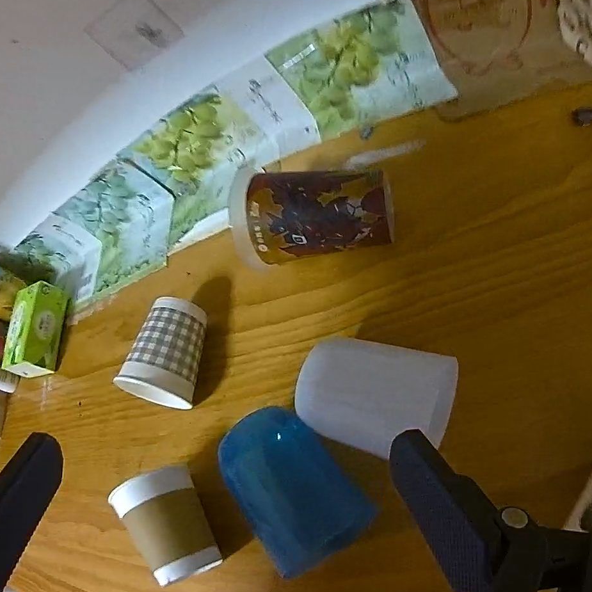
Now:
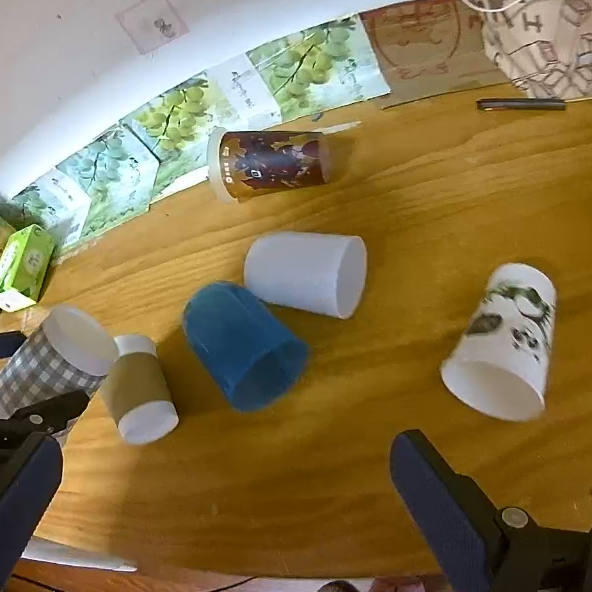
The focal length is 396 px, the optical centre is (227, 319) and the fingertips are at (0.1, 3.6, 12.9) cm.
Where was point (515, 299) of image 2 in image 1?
out of view
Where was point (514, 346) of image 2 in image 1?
out of view
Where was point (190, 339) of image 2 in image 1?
[231, 486]
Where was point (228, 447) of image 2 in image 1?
out of view
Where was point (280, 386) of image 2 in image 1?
[344, 542]
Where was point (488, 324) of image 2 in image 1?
out of view
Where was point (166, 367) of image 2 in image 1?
[203, 491]
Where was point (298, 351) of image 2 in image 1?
[368, 516]
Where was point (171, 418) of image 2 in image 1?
[214, 559]
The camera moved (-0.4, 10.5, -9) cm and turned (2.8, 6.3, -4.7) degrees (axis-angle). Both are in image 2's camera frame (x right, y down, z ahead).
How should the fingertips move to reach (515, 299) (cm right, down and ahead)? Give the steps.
Same point in image 1: out of view, so can't triangulate
Depth by eye ≈ 19.4 cm
Right of the camera ≈ 17.5 cm
Down from the camera ≈ -1.2 cm
Offset = (right, down, depth) - fingertips = (17.5, -1.2, 19.4) - (0.1, 3.6, 12.9) = (17.4, -4.8, 6.5) cm
If I closed now, would that point be between the fingertips? no
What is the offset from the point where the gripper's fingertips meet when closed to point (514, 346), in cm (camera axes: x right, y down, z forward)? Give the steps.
Same point in image 1: out of view, so can't triangulate
Depth by eye ≈ 17.8 cm
Right of the camera ≈ 16.0 cm
Down from the camera ≈ 1.5 cm
Offset = (right, down, depth) - fingertips = (16.0, 1.5, 17.8) - (0.1, 3.6, 12.9) = (15.9, -2.1, 4.9) cm
If I closed now, would that point be between the fingertips? no
